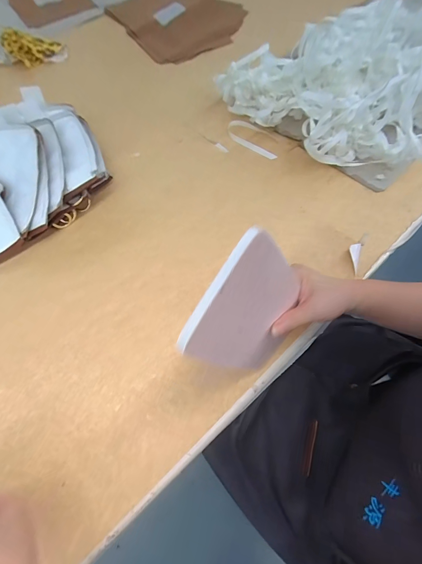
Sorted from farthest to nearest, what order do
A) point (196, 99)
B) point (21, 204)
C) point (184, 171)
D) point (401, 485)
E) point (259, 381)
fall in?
point (196, 99) > point (184, 171) > point (21, 204) > point (259, 381) > point (401, 485)

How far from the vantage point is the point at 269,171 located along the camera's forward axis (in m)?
0.505

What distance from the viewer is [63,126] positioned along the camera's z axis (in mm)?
482

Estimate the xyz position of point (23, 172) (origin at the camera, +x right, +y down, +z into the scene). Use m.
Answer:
(-0.288, -0.168, 0.446)

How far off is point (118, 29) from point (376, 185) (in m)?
0.679

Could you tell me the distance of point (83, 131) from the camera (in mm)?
490

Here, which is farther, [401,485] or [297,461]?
[297,461]

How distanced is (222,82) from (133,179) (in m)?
0.249

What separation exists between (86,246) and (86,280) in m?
0.060

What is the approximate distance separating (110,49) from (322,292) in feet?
2.341

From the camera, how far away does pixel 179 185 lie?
492 millimetres

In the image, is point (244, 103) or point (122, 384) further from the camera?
point (244, 103)

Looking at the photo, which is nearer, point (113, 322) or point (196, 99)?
point (113, 322)

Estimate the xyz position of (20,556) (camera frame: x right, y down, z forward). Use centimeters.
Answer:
(-15.2, 21.9, 23.3)

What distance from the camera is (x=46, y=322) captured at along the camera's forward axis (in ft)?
1.289

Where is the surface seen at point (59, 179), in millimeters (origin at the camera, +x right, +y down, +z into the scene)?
(-230, -155, 442)

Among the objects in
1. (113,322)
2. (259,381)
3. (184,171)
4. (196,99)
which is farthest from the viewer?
(196,99)

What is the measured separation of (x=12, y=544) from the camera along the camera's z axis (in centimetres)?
23.5

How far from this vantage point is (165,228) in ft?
1.512

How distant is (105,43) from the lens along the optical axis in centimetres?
65.9

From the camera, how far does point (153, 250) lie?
1.469ft

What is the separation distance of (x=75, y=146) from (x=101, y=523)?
51.1cm

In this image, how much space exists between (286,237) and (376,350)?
0.703 feet
